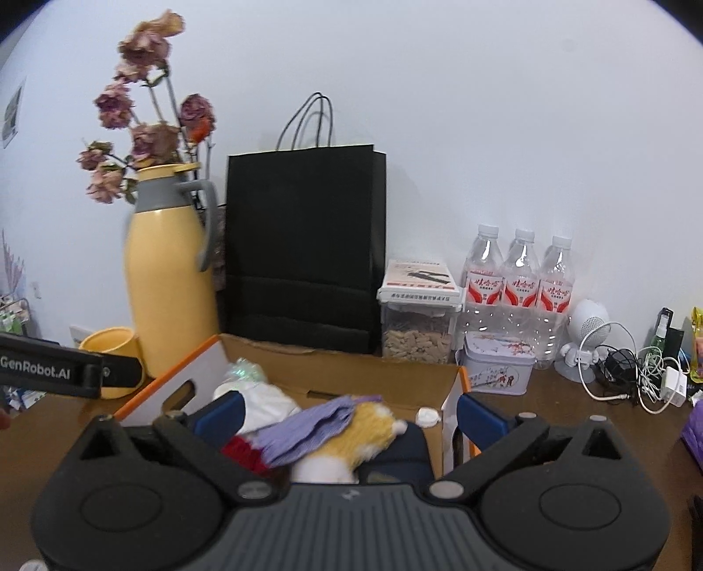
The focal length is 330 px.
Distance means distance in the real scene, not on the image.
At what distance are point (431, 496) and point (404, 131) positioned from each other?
0.536 metres

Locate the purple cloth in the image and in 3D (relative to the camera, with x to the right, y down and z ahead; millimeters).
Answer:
[317,422], at (-29, 86, 256)

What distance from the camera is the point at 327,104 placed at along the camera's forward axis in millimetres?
477

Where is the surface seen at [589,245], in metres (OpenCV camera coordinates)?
(0.405, -0.122, 0.440)

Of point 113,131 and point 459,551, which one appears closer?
point 459,551

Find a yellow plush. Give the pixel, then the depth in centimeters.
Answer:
(374, 424), 26.9 centimeters

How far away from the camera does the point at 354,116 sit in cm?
47.6

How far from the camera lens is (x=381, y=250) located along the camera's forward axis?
49.8 cm

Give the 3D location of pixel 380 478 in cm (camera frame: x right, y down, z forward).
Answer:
(2.4, 13.9, 25.8)

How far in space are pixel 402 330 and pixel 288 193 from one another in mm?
260

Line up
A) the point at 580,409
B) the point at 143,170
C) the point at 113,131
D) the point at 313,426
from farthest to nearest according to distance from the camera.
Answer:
the point at 113,131 → the point at 580,409 → the point at 143,170 → the point at 313,426

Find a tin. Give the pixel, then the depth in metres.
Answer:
(499,367), 0.418 metres

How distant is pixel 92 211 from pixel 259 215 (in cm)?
70.9

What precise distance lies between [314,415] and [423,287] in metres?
0.211

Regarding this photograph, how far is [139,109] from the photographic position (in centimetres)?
54.9

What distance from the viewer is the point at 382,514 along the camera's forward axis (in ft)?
0.163

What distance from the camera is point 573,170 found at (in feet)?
1.335

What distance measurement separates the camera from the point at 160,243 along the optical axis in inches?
14.70

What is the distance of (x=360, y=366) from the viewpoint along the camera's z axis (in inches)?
15.44

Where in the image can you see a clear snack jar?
(418,334)
